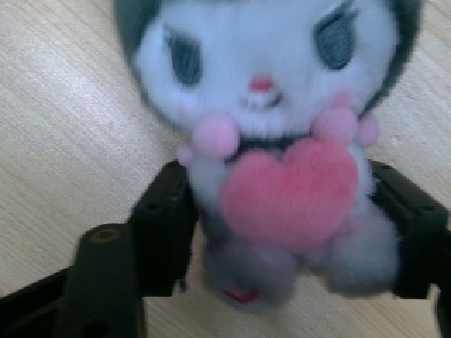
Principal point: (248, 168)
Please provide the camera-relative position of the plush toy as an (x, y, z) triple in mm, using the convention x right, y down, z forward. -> 4, -21, 69
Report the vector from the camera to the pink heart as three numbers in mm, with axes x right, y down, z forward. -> 8, 7, 68
